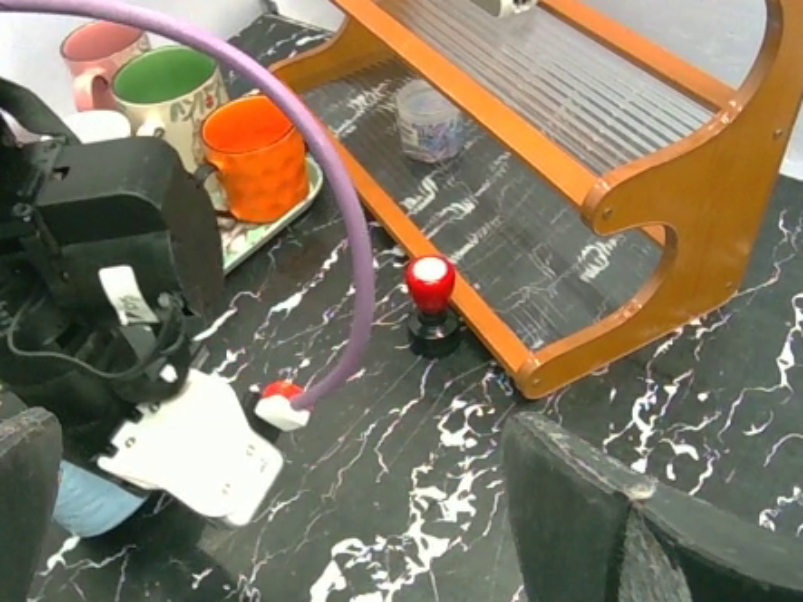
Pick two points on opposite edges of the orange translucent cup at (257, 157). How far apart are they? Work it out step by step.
Actual span ≈ 10.9 cm
Edge pixels: (233, 102), (283, 213)
Span in the image = √((283 − 233)² + (213 − 102)²) = 122 px
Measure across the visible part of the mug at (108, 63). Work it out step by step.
Actual span ≈ 7.2 cm
Edge pixels: (72, 74), (143, 53)
Span in the image = √((143 − 72)² + (74 − 53)²) = 74 px
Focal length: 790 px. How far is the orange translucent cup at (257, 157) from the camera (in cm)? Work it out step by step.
Distance from the camera = focal length × actual span / span in the image = 790 × 10.9 / 122 = 70.6 cm
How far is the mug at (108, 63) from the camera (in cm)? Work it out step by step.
Distance from the camera = focal length × actual span / span in the image = 790 × 7.2 / 74 = 76.9 cm
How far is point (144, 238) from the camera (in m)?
0.283
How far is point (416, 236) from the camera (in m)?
0.656
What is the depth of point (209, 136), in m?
0.693
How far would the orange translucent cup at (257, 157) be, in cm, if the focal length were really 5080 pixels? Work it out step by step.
Distance from the camera = focal length × actual span / span in the image = 5080 × 10.9 / 122 = 453.9 cm
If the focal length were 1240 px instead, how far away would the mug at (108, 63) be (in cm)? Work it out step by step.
Distance from the camera = focal length × actual span / span in the image = 1240 × 7.2 / 74 = 120.6 cm
